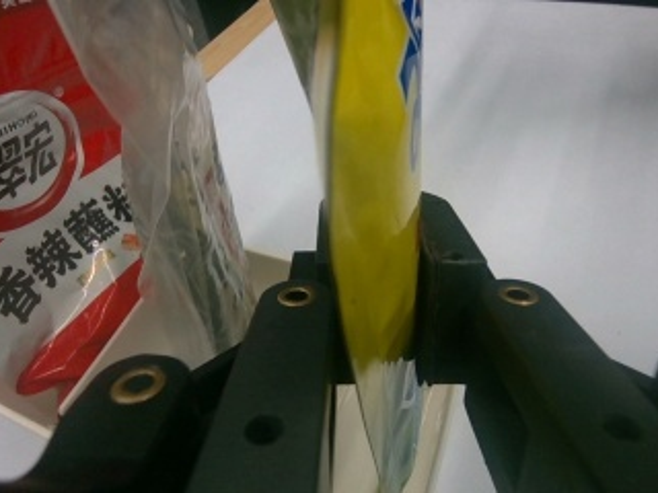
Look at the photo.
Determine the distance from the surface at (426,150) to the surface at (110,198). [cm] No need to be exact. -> around 27 centimeters
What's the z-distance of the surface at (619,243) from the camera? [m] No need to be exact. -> around 0.31 meters
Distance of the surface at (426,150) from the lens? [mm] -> around 409 millimeters
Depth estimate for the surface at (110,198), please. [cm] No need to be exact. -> around 28 centimeters
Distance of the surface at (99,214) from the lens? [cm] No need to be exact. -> around 27 centimeters
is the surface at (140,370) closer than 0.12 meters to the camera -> yep
